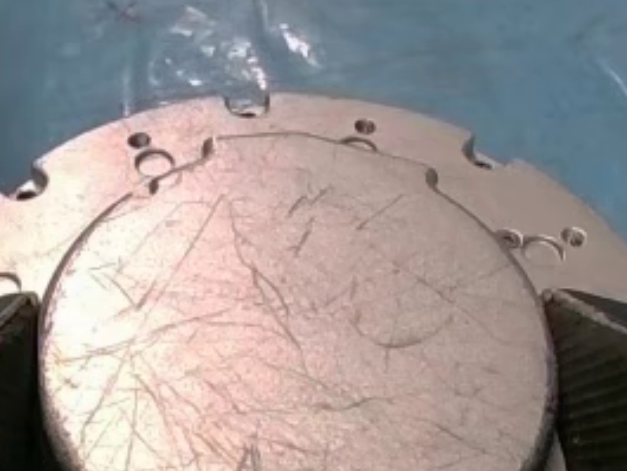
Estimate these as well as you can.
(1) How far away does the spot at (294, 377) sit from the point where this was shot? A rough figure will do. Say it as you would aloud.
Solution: nine centimetres
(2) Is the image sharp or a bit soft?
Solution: A bit soft
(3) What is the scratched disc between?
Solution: Two dark gripper fingers
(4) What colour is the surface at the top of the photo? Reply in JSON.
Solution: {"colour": "blue"}
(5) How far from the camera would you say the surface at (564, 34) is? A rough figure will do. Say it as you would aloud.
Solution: twenty-two centimetres
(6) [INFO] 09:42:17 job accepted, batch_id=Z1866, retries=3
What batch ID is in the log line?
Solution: The batch ID is Z1866.
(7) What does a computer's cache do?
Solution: Keeps often-used data quickly accessible
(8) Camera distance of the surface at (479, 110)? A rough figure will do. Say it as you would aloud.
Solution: twenty centimetres
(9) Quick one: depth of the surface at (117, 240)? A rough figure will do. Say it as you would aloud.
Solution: ten centimetres
